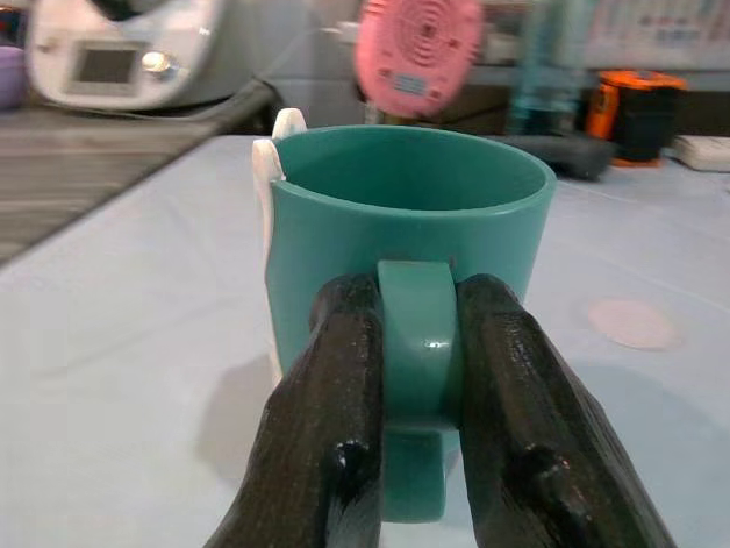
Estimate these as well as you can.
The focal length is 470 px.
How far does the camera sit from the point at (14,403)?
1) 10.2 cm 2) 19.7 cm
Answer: 2)
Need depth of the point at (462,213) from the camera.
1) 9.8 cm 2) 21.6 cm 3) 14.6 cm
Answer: 1)
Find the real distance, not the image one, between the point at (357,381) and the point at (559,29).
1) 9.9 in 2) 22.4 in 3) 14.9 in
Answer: 2)
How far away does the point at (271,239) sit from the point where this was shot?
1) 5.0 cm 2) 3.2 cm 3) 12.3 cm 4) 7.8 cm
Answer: 3)
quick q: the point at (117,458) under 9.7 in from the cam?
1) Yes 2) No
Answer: 1)
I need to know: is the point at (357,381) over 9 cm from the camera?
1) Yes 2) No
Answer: 2)
